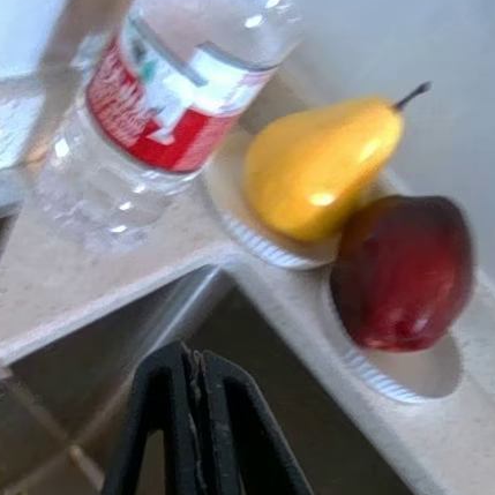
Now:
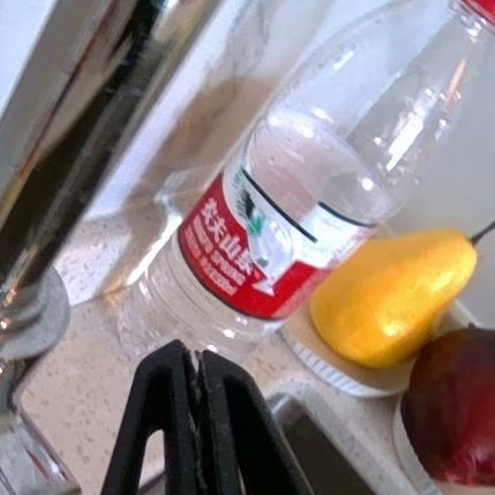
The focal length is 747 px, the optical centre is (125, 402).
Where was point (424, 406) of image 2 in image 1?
[347, 274]
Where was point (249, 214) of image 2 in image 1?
[140, 60]
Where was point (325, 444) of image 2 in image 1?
[254, 314]
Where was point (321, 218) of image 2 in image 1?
[207, 60]
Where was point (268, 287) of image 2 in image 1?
[166, 136]
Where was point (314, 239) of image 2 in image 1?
[204, 83]
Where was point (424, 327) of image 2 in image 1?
[350, 196]
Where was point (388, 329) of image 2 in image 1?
[314, 199]
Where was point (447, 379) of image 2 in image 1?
[369, 245]
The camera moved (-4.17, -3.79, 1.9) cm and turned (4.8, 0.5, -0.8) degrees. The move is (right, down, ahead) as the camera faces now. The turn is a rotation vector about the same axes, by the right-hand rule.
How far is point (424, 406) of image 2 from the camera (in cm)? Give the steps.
Same point in image 1: (347, 274)
Lens distortion: small
Without the rotation = (347, 274) rotated by (-4.8, -0.5, 0.8) degrees = (339, 341)
Parallax in x = 339 - 424 = -85 px
Pixels from centre = 339 - 125 = 214 px
Depth = (focal length * move right - pixels from centre * move ahead) / parallax = (747 * (-4.17) - 214 * 1.9) / (-85) = (-3114.99 - 406.6) / (-85) = -3521.59 / (-85) = 41.4 cm
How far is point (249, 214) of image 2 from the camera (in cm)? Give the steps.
Same point in image 1: (140, 60)
Lens distortion: small
Without the rotation = (140, 60) rotated by (-4.8, -0.5, 0.8) degrees = (137, 133)
Parallax in x = 137 - 249 = -112 px
Pixels from centre = 137 - 125 = 12 px
Depth = (focal length * move right - pixels from centre * move ahead) / parallax = (747 * (-4.17) - 12 * 1.9) / (-112) = (-3114.99 - 22.8) / (-112) = -3137.79 / (-112) = 28.0 cm
